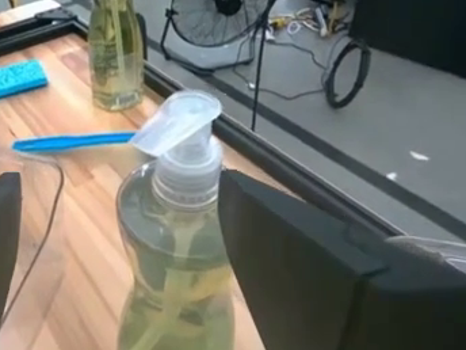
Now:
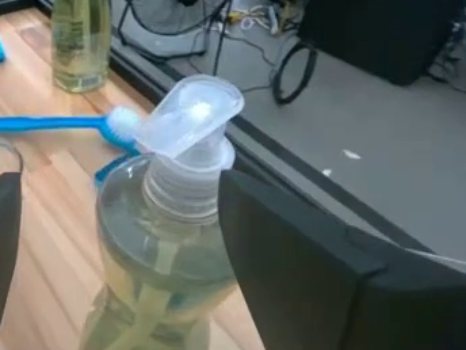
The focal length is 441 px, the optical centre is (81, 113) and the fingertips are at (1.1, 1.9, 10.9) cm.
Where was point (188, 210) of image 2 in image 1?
[189, 201]
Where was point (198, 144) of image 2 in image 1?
[188, 145]
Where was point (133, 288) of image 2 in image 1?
[158, 275]
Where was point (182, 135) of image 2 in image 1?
[171, 138]
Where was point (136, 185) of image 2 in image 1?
[146, 185]
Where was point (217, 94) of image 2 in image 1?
[200, 102]
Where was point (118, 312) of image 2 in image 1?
[144, 299]
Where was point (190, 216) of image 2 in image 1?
[192, 206]
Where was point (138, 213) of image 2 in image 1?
[150, 209]
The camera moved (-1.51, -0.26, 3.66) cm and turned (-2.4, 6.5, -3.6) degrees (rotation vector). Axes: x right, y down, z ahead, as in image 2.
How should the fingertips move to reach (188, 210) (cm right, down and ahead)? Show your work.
Same point in image 1: (189, 201)
Lens distortion: small
Without the rotation = (189, 201) rotated by (2.4, -6.5, 3.6) degrees = (132, 185)
Disparity in x = 132 - 188 = -56 px
Pixels from centre = 132 - 81 = 51 px
Depth = (focal length * move right - pixels from centre * move ahead) / disparity = (441 * (-1.51) - 51 * 3.66) / (-56) = (-665.91 - 186.66) / (-56) = -852.57 / (-56) = 15.2 cm
Right of the camera = (x - centre x) * depth / focal length = (188 - 81) * 15.2 / 441 = 3.7 cm
Down from the camera = (y - centre y) * depth / focal length = (210 - 113) * 15.2 / 441 = 3.3 cm
From the fingertips = (right, down, depth) - fingertips = (3.7, 3.3, 15.2) - (1.1, 1.9, 10.9) = (2.6, 1.4, 4.3) cm
Between the fingers? no
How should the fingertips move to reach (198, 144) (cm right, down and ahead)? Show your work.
Same point in image 1: (188, 145)
Lens distortion: small
Without the rotation = (188, 145) rotated by (2.4, -6.5, 3.6) degrees = (134, 131)
Disparity in x = 134 - 198 = -64 px
Pixels from centre = 134 - 81 = 53 px
Depth = (focal length * move right - pixels from centre * move ahead) / disparity = (441 * (-1.51) - 53 * 3.66) / (-64) = (-665.91 - 193.98) / (-64) = -859.89 / (-64) = 13.4 cm
Right of the camera = (x - centre x) * depth / focal length = (198 - 81) * 13.4 / 441 = 3.6 cm
Down from the camera = (y - centre y) * depth / focal length = (144 - 113) * 13.4 / 441 = 0.9 cm
From the fingertips = (right, down, depth) - fingertips = (3.6, 0.9, 13.4) - (1.1, 1.9, 10.9) = (2.5, -1.0, 2.5) cm
Between the fingers? no
